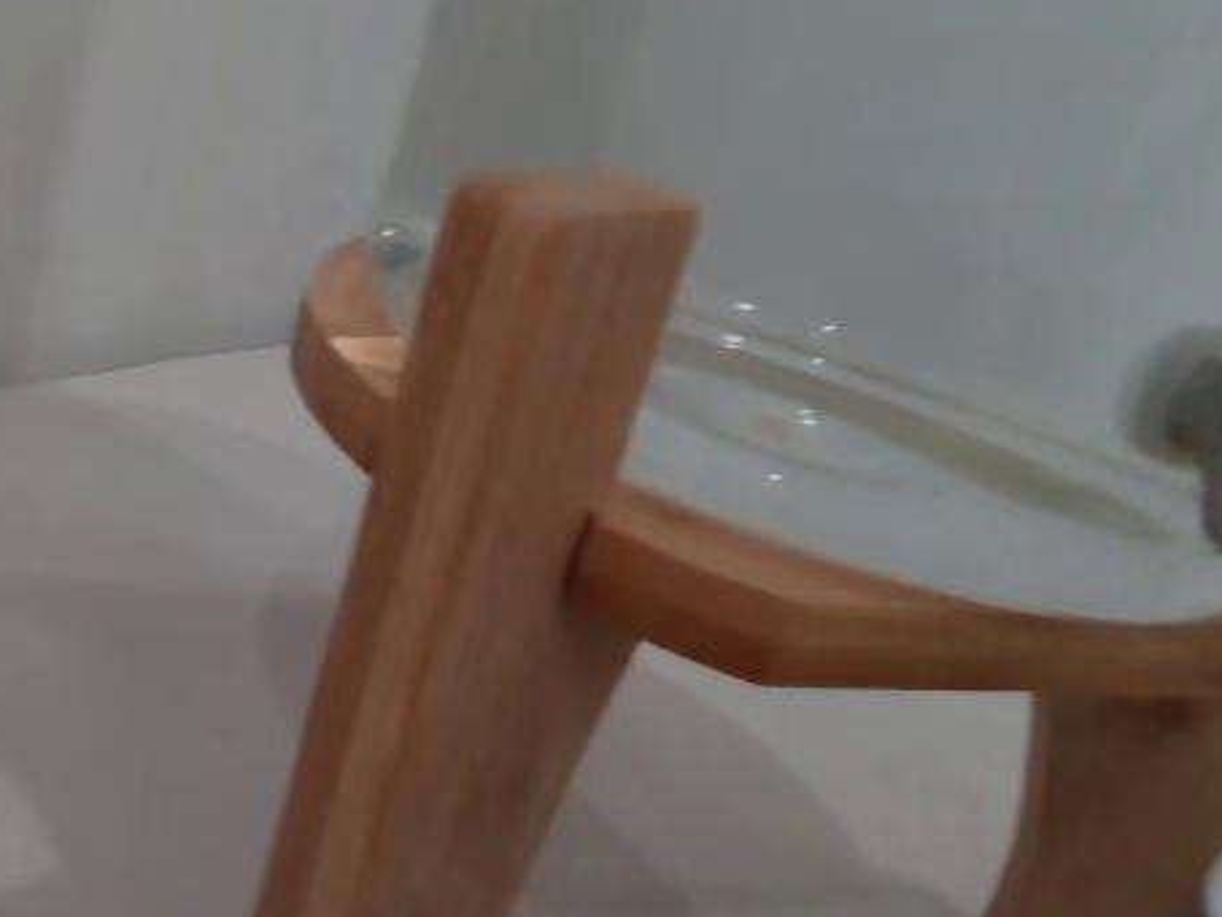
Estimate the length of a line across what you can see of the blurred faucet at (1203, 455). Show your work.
Real size ≈ 2.4 cm
Edges: (1203, 330), (1203, 524)
Size in the image = 524 − 330 = 194 px
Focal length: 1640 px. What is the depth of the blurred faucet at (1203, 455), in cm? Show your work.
Depth = focal length × real size / size in the image = 1640 × 2.4 / 194 = 20.3 cm
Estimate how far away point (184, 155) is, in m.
0.459
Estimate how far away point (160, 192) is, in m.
0.458
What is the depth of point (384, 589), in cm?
18.3
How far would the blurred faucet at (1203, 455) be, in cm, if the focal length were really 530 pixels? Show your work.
Depth = focal length × real size / size in the image = 530 × 2.4 / 194 = 6.6 cm
